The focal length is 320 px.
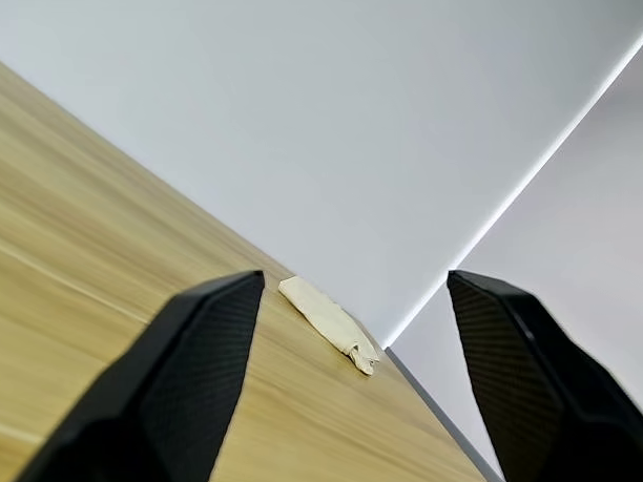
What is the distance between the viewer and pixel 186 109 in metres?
0.581

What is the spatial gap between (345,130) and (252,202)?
0.242 m

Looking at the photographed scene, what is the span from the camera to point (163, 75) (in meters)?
0.556

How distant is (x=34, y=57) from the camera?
503 millimetres

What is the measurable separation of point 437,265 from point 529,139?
0.393 metres

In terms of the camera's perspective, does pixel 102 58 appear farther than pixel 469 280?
Yes

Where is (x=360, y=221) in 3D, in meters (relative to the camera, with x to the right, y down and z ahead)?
(0.093, -0.047, 0.752)

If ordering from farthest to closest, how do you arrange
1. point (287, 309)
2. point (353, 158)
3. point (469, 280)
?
point (353, 158) → point (287, 309) → point (469, 280)

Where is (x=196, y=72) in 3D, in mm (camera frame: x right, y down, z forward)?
(-215, -289, 567)

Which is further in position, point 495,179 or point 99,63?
point 495,179

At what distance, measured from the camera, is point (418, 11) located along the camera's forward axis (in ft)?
2.109

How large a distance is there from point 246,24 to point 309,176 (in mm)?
282

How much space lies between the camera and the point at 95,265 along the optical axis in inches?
10.02

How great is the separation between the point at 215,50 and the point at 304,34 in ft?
0.526

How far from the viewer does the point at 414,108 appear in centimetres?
70.2

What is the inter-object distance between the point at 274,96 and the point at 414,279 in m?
0.558

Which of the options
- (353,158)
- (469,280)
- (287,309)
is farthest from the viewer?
(353,158)

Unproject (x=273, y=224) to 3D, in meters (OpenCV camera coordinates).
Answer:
(-0.103, -0.036, 0.691)

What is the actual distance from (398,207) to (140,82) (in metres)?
0.568

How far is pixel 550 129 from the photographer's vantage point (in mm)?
835

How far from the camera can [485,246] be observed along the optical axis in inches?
34.30

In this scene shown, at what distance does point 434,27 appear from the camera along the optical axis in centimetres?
66.3

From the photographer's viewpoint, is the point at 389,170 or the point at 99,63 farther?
the point at 389,170
